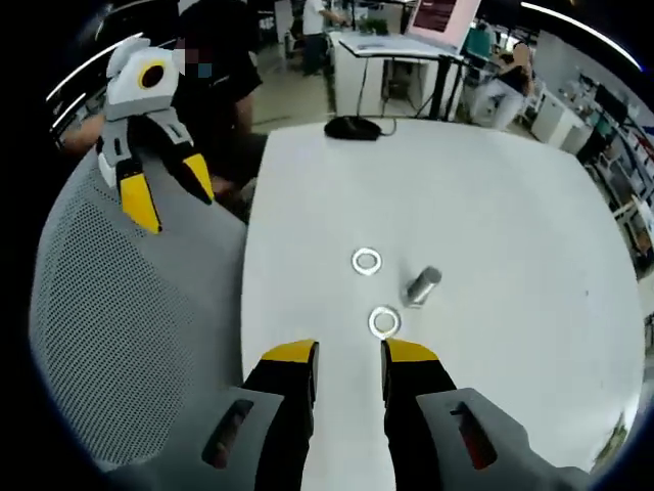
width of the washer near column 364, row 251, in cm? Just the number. 3.6
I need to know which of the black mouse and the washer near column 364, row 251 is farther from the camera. black mouse
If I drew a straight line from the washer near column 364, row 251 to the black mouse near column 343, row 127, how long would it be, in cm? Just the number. 25.6
